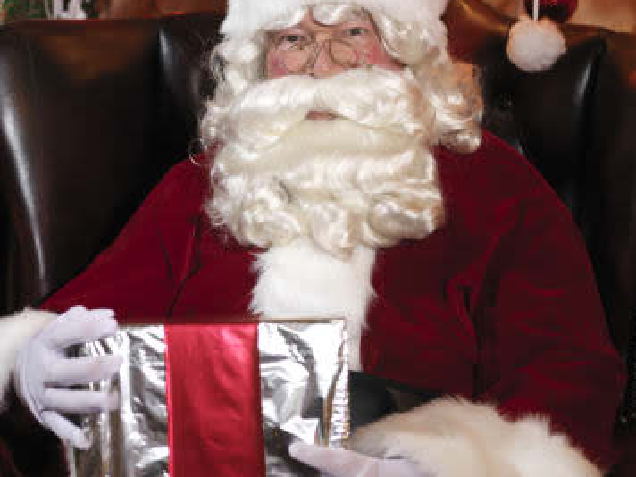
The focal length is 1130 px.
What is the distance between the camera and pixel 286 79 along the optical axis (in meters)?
2.10

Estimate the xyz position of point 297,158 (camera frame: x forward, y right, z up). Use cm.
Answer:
(208, -4, 15)

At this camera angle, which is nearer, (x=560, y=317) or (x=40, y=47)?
(x=560, y=317)

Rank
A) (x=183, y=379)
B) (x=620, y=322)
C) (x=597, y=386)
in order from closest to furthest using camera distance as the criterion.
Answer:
1. (x=183, y=379)
2. (x=597, y=386)
3. (x=620, y=322)

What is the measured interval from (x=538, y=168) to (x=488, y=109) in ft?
0.58

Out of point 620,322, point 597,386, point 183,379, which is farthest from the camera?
point 620,322

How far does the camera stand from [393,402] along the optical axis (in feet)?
5.95

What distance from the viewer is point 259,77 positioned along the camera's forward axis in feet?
7.61

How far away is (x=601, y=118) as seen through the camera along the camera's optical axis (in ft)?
7.17

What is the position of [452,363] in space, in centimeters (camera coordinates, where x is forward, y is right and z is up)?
(193, 23, -21)

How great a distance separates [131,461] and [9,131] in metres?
0.94

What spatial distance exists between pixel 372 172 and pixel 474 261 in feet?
0.80

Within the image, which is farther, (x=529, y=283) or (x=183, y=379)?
(x=529, y=283)

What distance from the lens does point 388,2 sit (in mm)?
2144

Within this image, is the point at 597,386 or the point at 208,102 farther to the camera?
the point at 208,102

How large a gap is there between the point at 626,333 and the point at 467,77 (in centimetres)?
58

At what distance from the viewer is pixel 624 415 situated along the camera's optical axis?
2.07 m

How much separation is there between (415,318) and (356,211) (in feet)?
0.72

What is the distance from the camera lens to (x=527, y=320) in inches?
73.9

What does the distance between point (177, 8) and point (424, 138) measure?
6.91 feet

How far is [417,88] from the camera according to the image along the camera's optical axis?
2.11 meters

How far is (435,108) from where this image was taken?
214 cm

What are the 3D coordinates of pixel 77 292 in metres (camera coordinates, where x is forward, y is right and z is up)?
(2.06, -0.44, -0.10)
